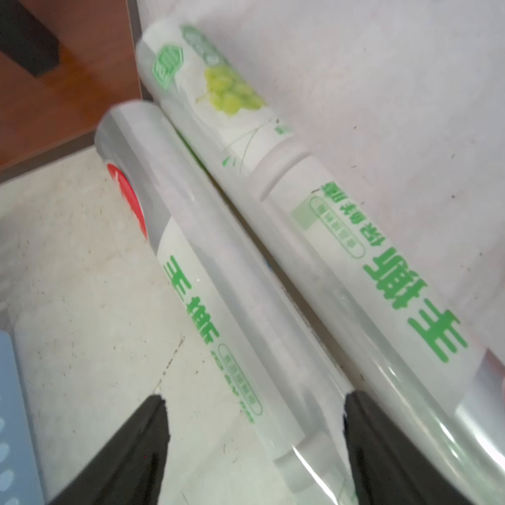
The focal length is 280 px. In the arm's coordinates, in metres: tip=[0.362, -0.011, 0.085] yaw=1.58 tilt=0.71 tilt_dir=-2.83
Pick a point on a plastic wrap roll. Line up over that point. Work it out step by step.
Plastic wrap roll: pixel (288, 384)
Spot straight below the gripper: (269, 389)
Gap right in the picture ≈ 0.008 m
Gap up in the picture ≈ 0.003 m
Picture right, in the arm's axes = (cos(yaw), sin(yaw)) = (cos(1.58), sin(1.58)) = (-0.009, 1.000)
Picture up, in the arm's axes = (-sin(yaw), cos(yaw)) = (-1.000, -0.009)
Move = gap right × picture right + gap up × picture up = 0.008 × (-0.009, 1.000) + 0.003 × (-1.000, -0.009) = (-0.003, 0.008) m
New position = tip + move = (0.362, -0.011) + (-0.003, 0.008) = (0.359, -0.003) m
Distance to move = √((-0.003)² + 0.008²) = 0.009 m
Lined up to begin with (within 0.02 m)? 0.009 < 0.02, so yes
